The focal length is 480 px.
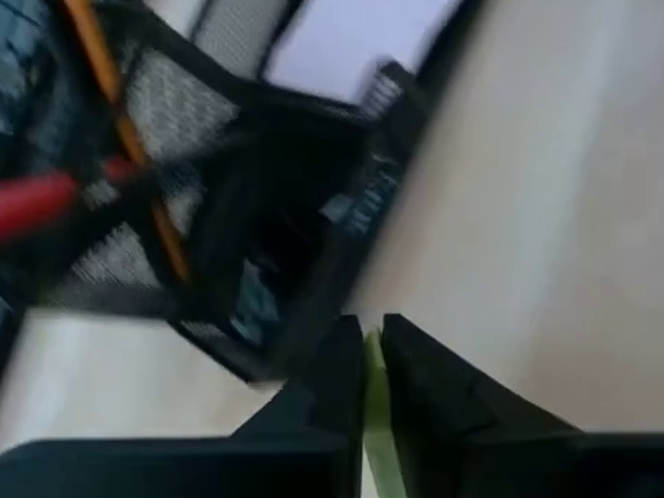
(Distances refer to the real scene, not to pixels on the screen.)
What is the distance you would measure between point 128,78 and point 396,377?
0.14 m

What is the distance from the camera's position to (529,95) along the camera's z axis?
0.18 m

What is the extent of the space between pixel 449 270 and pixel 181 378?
0.14 m

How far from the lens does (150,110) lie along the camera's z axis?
0.17 m

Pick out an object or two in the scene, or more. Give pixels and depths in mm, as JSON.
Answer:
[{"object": "orange pencil", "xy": [113, 88], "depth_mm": 159}]

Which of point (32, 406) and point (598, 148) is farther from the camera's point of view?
point (32, 406)

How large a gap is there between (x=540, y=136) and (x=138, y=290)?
0.522 ft

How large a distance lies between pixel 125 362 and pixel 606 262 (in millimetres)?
234

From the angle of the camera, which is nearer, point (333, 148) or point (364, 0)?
point (333, 148)

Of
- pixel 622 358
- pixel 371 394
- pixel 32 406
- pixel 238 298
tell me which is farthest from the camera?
pixel 32 406

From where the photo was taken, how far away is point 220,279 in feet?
0.67

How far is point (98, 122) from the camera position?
16.2 centimetres

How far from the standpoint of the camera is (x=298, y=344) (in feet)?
0.63

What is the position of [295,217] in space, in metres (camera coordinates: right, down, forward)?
(-0.016, -0.013, 0.201)

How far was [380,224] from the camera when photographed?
194 millimetres

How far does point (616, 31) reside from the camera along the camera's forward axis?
0.17 m

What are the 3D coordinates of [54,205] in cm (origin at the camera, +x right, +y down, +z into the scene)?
(-9.1, -1.4, 15.2)

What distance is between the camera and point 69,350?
28.2 cm
